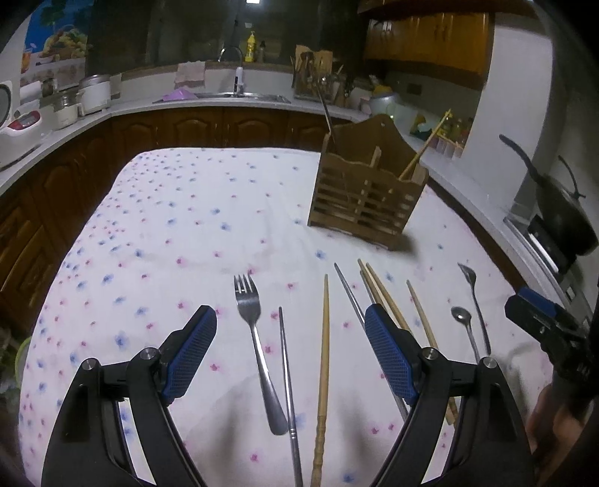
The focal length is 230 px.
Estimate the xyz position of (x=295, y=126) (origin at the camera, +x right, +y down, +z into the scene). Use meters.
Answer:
(0.038, -0.667, 1.166)

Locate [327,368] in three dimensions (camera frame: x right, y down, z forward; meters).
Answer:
(0.035, 0.112, 0.189)

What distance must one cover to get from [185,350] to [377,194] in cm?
28.8

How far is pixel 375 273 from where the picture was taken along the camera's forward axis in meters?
0.29

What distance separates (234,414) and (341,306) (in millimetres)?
157

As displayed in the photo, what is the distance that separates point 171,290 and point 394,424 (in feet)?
0.86

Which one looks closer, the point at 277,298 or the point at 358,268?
the point at 277,298

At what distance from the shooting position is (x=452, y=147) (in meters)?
0.81

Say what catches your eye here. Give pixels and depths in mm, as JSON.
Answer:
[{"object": "flowered cloth", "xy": [157, 232], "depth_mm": 284}]

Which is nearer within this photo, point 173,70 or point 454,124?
point 454,124

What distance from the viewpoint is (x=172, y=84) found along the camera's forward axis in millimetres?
1251

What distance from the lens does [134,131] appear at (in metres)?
0.99

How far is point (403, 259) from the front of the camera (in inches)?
12.73

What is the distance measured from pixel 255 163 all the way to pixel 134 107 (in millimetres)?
1143

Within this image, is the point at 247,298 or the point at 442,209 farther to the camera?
the point at 442,209

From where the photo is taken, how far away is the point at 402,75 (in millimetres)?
1306

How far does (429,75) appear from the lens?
1.01m

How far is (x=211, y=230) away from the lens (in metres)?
0.30
